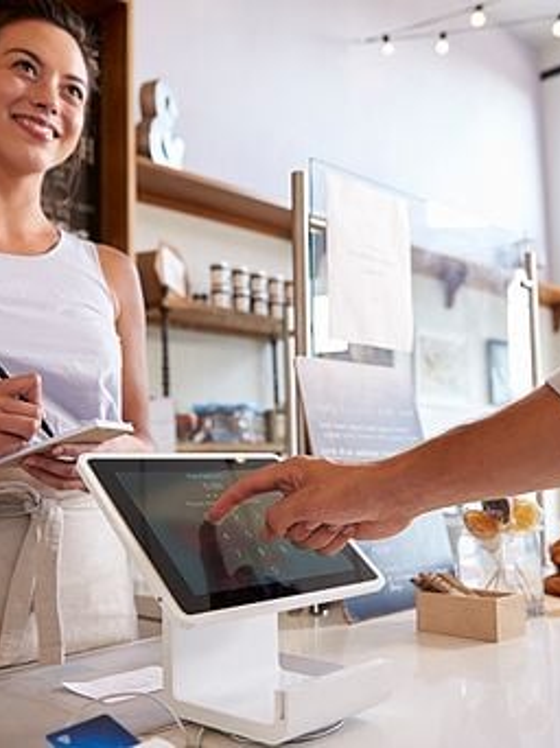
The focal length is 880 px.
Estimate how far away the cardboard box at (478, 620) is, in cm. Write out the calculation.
Edges: (416, 616), (526, 618)
Physical size ≈ 14.1 cm
Size in pixels = √((526 − 416)² + (618 − 616)²) = 110 px
Depth = focal length × physical size ÷ size in pixels = 880 × 14.1 ÷ 110 = 112.8 cm
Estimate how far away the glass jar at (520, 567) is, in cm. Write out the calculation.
Edges: (528, 530), (532, 616)
Physical size ≈ 12.3 cm
Size in pixels = √((532 − 528)² + (616 − 530)²) = 86 px
Depth = focal length × physical size ÷ size in pixels = 880 × 12.3 ÷ 86 = 125.9 cm
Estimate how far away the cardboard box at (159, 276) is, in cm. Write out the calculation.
Edges: (154, 248), (168, 305)
Physical size ≈ 18.2 cm
Size in pixels = √((168 − 154)² + (305 − 248)²) = 59 px
Depth = focal length × physical size ÷ size in pixels = 880 × 18.2 ÷ 59 = 271.5 cm
